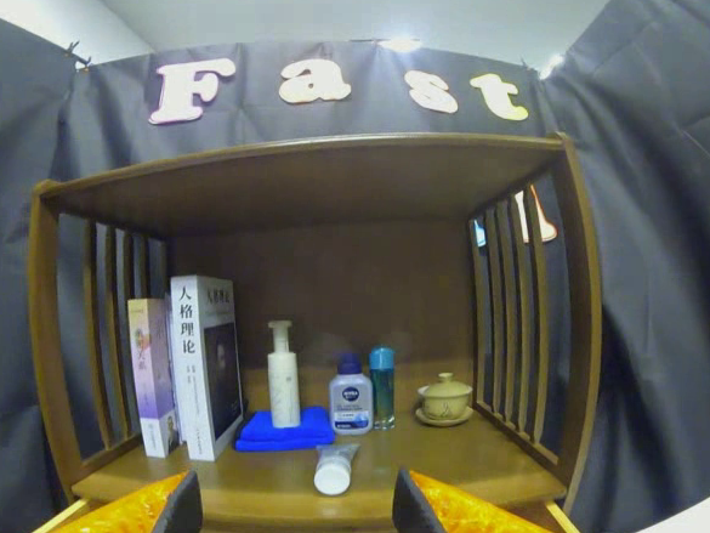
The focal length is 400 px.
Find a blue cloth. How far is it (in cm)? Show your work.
Location: (312, 434)
Edges: (239, 434), (329, 425)
Span in the image = sqrt((329 - 239)^2 + (434 - 425)^2) = 90 px
Actual span: about 12.4 cm
Depth = focal length * actual span / span in the image = 400 * 12.4 / 90 = 55.1 cm
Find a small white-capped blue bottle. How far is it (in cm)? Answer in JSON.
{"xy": [350, 385], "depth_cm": 55.8}
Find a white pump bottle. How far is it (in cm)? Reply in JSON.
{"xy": [279, 361], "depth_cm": 59.3}
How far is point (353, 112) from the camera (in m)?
0.918
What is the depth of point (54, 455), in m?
0.365
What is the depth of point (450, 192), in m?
0.458
